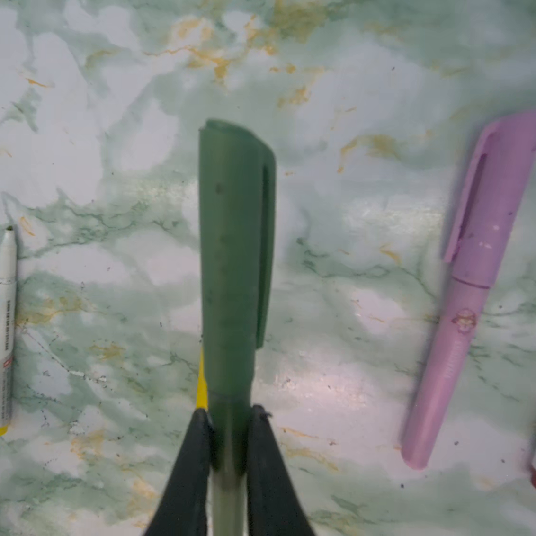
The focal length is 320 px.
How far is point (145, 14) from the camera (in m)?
0.143
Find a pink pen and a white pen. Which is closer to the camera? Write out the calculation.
Pink pen: pixel (508, 142), depth ≈ 10.7 cm
White pen: pixel (6, 288), depth ≈ 18.2 cm
Depths: 10.7 < 18.2
Closer: pink pen
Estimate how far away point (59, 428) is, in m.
0.200
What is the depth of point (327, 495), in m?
0.158
